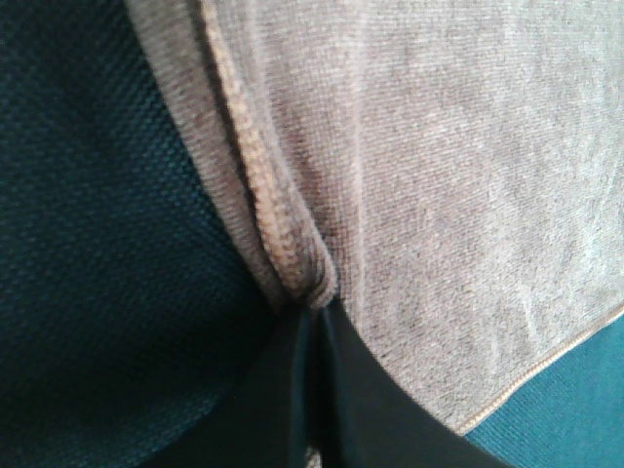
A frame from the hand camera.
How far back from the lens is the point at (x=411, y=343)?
0.146 m.

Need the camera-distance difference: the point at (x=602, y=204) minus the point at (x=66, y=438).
0.122 m.

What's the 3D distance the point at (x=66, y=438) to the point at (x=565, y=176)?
0.183 m.

